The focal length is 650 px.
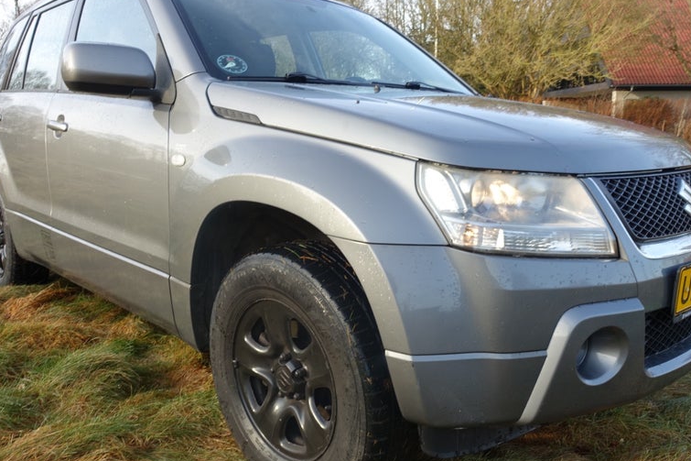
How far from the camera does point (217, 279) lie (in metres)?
2.19

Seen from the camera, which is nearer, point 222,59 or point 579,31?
point 222,59

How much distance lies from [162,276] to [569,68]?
20510 millimetres

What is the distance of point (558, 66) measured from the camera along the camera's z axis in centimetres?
2043

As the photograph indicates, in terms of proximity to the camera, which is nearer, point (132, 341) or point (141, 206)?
point (141, 206)

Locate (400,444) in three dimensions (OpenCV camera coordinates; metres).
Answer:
(0.14, 0.55, 1.64)

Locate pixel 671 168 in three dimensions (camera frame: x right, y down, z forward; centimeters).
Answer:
(93, -18, 186)

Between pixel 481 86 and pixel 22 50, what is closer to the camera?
pixel 22 50

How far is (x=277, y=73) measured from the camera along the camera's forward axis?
7.79 feet

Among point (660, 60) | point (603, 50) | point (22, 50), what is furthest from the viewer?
point (660, 60)

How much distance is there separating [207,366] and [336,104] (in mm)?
1466

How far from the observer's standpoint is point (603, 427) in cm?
223

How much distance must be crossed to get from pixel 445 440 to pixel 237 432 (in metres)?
0.70

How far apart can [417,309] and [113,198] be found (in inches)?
58.0

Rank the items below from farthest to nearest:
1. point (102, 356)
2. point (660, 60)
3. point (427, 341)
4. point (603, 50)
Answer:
point (660, 60) > point (603, 50) > point (102, 356) > point (427, 341)

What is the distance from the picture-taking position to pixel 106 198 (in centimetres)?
251

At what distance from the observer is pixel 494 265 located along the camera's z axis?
146 centimetres

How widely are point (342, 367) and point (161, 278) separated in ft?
3.09

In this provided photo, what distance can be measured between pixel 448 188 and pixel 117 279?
1.57m

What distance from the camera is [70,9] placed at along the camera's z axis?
3163 mm

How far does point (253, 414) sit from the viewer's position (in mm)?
1961

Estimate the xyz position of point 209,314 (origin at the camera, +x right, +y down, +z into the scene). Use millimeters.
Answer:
(-468, 289, 2205)

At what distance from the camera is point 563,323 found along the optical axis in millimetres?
1464
